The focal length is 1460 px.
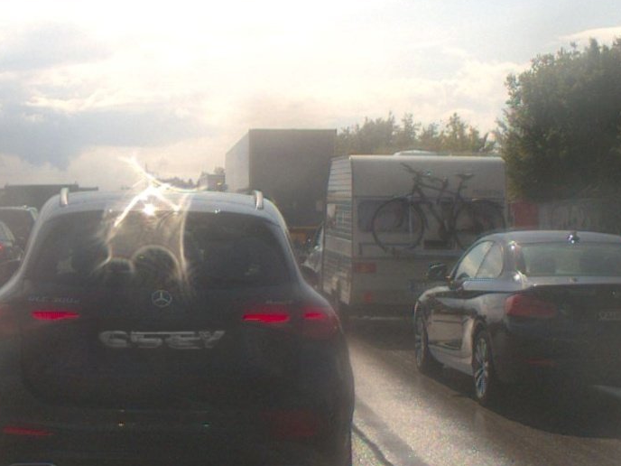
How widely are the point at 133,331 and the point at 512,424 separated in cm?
584

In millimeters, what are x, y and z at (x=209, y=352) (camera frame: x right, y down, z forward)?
(-442, 498, 6357)

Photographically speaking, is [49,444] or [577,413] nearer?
[49,444]

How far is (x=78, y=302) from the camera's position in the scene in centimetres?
629

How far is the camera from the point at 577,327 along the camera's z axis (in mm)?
11733

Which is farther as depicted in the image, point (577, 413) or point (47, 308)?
point (577, 413)

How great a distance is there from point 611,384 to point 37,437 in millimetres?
6729

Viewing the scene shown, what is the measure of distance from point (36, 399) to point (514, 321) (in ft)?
20.3

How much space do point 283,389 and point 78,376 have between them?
35.1 inches

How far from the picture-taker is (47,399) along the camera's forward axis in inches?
247

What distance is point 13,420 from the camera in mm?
6237

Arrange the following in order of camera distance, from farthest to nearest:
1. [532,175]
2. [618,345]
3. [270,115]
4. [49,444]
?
[532,175]
[270,115]
[618,345]
[49,444]

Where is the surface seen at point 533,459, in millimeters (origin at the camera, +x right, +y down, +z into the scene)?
(1447, 1403, 9651)

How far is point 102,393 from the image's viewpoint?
6220mm

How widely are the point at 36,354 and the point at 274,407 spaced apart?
3.47 ft

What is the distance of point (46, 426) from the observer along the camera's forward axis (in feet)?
20.6

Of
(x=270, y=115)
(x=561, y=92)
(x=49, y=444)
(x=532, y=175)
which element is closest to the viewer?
(x=49, y=444)

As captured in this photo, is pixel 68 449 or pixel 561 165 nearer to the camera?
pixel 68 449

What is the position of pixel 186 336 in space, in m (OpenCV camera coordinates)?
(-0.55, 0.44, 6.45)

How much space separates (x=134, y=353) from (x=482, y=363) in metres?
6.68

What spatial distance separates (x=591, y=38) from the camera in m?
60.7

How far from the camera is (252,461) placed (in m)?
6.29

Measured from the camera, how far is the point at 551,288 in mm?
11760
